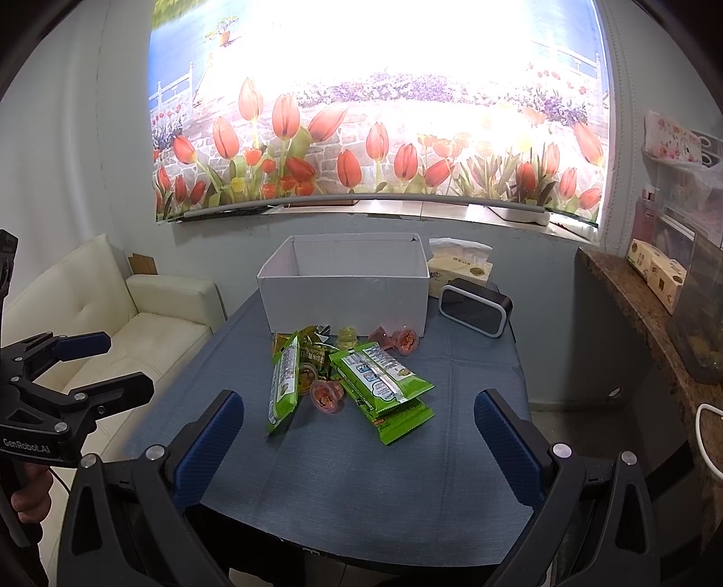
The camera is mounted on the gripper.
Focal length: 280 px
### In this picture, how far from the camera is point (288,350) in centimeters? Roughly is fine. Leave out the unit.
39

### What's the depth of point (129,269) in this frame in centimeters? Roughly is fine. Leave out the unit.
112

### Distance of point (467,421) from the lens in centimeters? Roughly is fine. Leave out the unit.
33

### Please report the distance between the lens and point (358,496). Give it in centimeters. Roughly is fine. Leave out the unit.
26

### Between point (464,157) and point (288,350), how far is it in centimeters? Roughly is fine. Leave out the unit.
59

